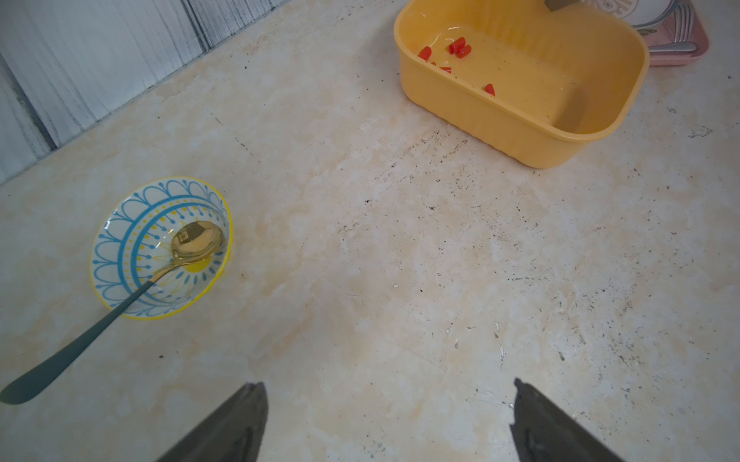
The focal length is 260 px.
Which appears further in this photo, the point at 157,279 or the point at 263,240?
the point at 263,240

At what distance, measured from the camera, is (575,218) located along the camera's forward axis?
27.5 cm

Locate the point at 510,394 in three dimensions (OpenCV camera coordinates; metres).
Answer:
(0.117, 0.125, 0.228)

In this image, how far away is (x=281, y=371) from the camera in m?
0.24

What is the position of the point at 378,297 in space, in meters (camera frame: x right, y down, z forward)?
(0.001, 0.051, 0.255)

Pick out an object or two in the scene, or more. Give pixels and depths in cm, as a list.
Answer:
- box [521, 132]: 26.5 cm
- blue-patterned bowl [159, 248]: 25.9 cm
- gold spoon [195, 240]: 25.1 cm

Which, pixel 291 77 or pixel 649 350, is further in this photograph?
pixel 291 77

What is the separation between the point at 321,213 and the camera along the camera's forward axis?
0.926ft

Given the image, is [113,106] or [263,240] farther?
[113,106]

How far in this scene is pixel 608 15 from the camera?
11.05 inches

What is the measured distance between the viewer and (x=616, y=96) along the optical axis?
0.28 meters

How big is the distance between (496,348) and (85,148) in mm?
514

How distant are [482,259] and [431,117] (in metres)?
0.17

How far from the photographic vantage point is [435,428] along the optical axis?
8.71 inches

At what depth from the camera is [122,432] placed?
0.736 feet

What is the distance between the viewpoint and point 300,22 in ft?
1.23

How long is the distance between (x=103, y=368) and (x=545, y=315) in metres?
0.42

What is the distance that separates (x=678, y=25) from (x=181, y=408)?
720 millimetres
